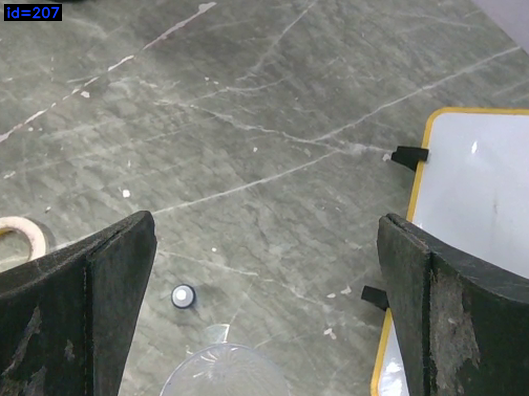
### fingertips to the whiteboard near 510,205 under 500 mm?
Yes.

